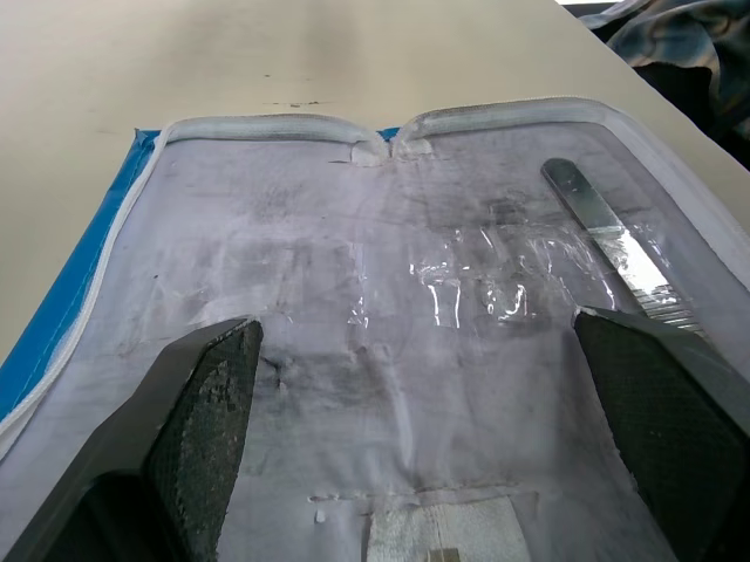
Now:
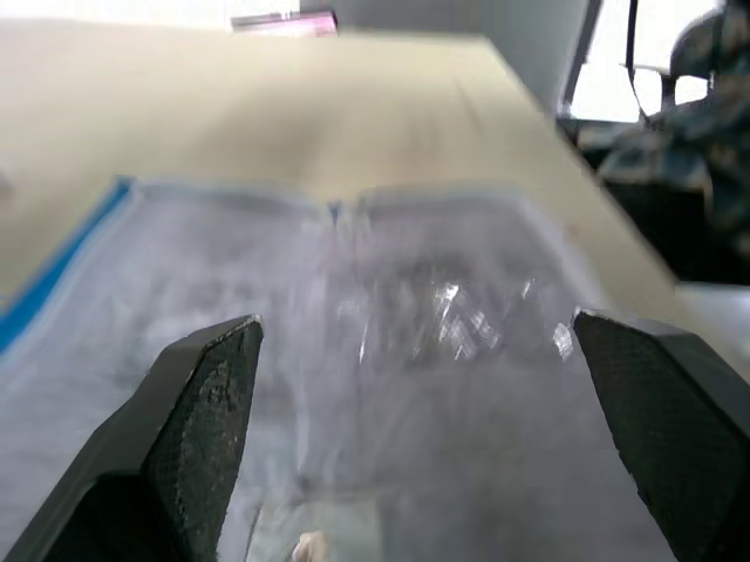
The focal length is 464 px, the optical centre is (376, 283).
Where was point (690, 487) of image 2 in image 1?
on the gripper
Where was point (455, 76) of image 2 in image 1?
out of view
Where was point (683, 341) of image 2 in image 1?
on the gripper
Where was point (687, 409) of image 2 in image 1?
on the gripper
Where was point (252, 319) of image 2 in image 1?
on the gripper
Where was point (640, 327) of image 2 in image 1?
on the gripper
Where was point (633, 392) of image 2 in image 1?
on the gripper
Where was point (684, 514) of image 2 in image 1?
on the gripper
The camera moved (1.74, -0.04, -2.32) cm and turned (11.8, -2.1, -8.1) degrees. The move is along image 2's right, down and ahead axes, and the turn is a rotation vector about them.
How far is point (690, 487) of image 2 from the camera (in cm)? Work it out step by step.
In image 1: it moves with the camera, so can't triangulate
Depth by eye: about 6.5 cm
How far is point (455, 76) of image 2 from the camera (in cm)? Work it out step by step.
In image 1: out of view, so can't triangulate
Depth by eye: about 46.3 cm
